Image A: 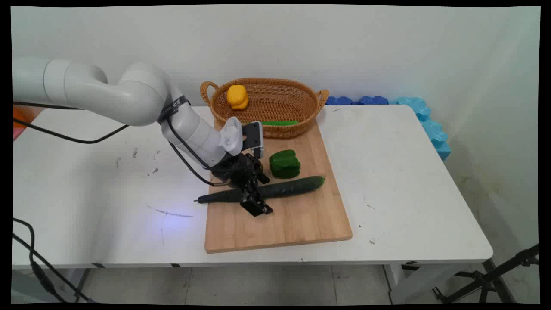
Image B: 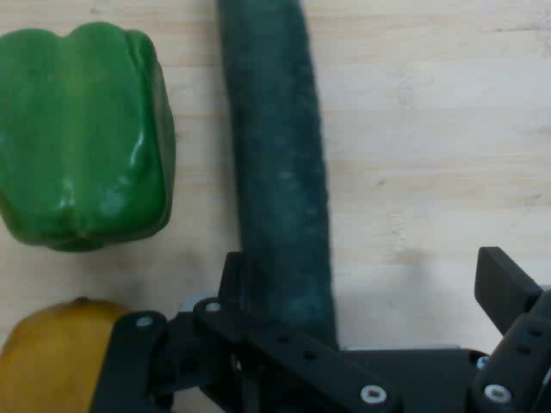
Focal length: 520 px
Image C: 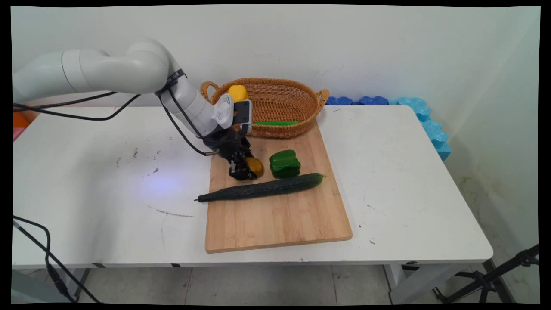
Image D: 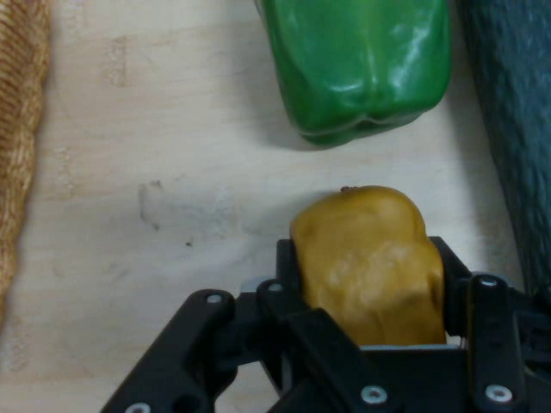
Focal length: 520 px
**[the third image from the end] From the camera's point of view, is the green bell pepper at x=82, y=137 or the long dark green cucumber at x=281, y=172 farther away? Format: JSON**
{"result": "long dark green cucumber"}

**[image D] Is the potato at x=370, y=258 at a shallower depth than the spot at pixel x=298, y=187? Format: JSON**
{"result": true}

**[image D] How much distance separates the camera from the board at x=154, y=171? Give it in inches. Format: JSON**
{"result_in": 9.1}

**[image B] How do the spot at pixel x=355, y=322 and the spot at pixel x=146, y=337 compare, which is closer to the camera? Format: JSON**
{"result": "spot at pixel x=146, y=337"}

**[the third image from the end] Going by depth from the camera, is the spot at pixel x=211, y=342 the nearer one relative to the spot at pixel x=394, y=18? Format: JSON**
{"result": true}

